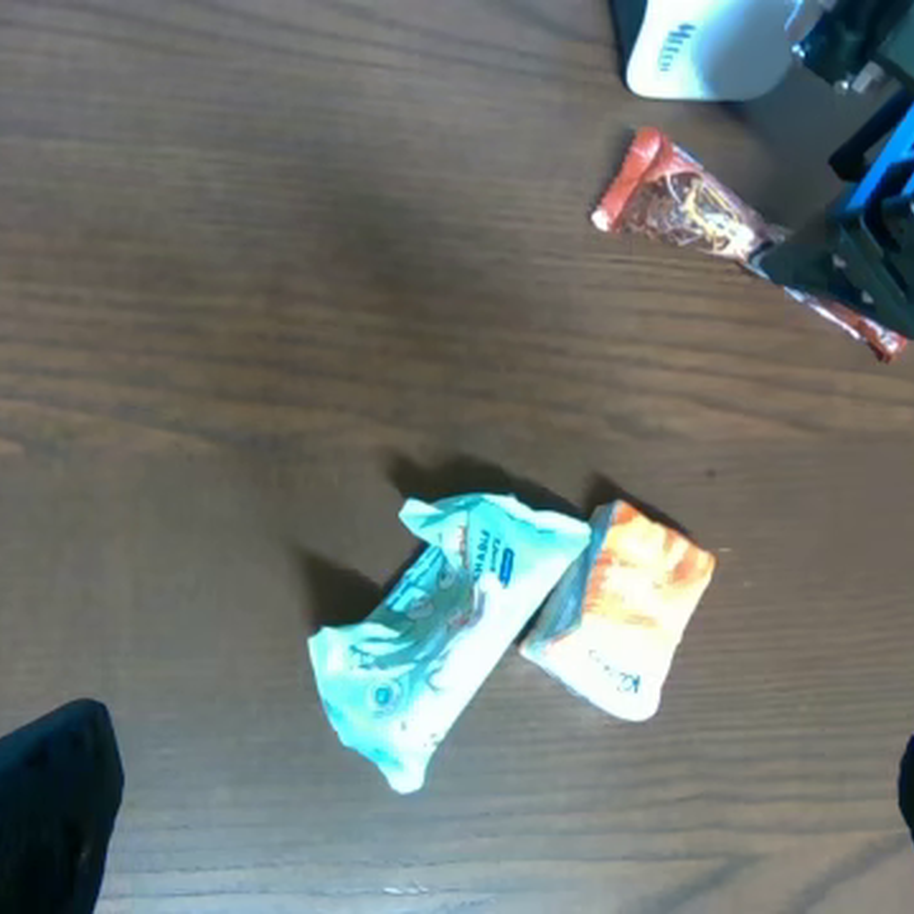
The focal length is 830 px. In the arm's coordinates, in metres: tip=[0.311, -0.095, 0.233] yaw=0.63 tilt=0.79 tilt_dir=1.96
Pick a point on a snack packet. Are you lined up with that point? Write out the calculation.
Snack packet: pixel (402, 663)
Going straight down, the gripper lands at: (365, 724)
Error right in the image ~ 0.012 m
Error up in the image ~ 0.021 m
Image right, in the arm's axes = (cos(yaw), sin(yaw)) = (cos(0.63), sin(0.63)) = (0.808, 0.589)
Image up, in the arm's axes = (-sin(yaw), cos(yaw)) = (-0.589, 0.808)
Move = error right * image right + error up * image up = 0.012 * (0.808, 0.589) + 0.021 * (-0.589, 0.808) = (-0.003, 0.024) m
New position = tip + move = (0.311, -0.095) + (-0.003, 0.024) = (0.308, -0.071) m
Distance to move = sqrt((-0.003)**2 + 0.024**2) = 0.024 m
Lined up (within 0.02 m)? 0.024 >= 0.02, so no
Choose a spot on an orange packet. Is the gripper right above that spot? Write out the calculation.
Orange packet: pixel (666, 201)
Going straight down, the gripper lands at: (365, 724)
Error right in the image ~ 0.136 m
Error up in the image ~ 0.247 m
Image right, in the arm's axes = (cos(yaw), sin(yaw)) = (cos(0.63), sin(0.63)) = (0.808, 0.589)
Image up, in the arm's axes = (-sin(yaw), cos(yaw)) = (-0.589, 0.808)
Move = error right * image right + error up * image up = 0.136 * (0.808, 0.589) + 0.247 * (-0.589, 0.808) = (-0.036, 0.280) m
New position = tip + move = (0.311, -0.095) + (-0.036, 0.280) = (0.275, 0.185) m
Distance to move = sqrt((-0.036)**2 + 0.280**2) = 0.282 m
Lined up (within 0.02 m)? 0.282 >= 0.02, so no
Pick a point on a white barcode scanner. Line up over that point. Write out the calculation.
White barcode scanner: pixel (707, 49)
Going straight down, the gripper lands at: (365, 724)
Error right in the image ~ 0.147 m
Error up in the image ~ 0.316 m
Image right, in the arm's axes = (cos(yaw), sin(yaw)) = (cos(0.63), sin(0.63)) = (0.808, 0.589)
Image up, in the arm's axes = (-sin(yaw), cos(yaw)) = (-0.589, 0.808)
Move = error right * image right + error up * image up = 0.147 * (0.808, 0.589) + 0.316 * (-0.589, 0.808) = (-0.067, 0.342) m
New position = tip + move = (0.311, -0.095) + (-0.067, 0.342) = (0.244, 0.247) m
Distance to move = sqrt((-0.067)**2 + 0.342**2) = 0.349 m
Lined up to begin with (within 0.02 m)? 0.349 >= 0.02, so no
